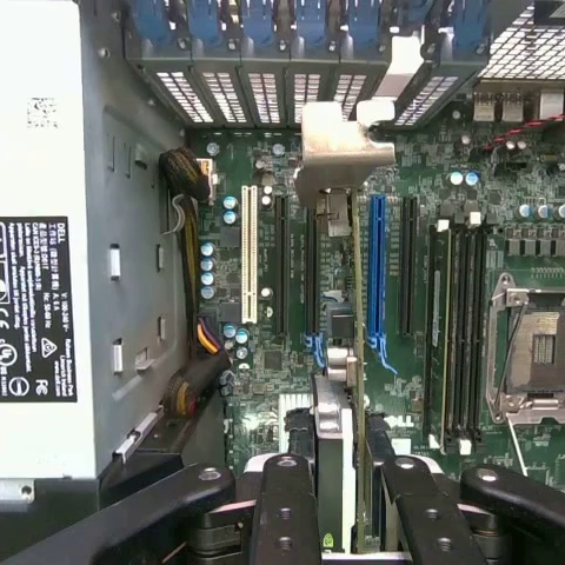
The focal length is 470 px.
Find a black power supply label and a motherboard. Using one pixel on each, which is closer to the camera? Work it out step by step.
Black power supply label: pixel (1, 276), depth ≈ 15.6 cm
Motherboard: pixel (543, 218), depth ≈ 30.0 cm
Compare the depths: 15.6 < 30.0
Closer: black power supply label
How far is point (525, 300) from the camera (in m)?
0.30
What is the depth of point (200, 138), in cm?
29.4
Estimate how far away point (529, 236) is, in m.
0.30
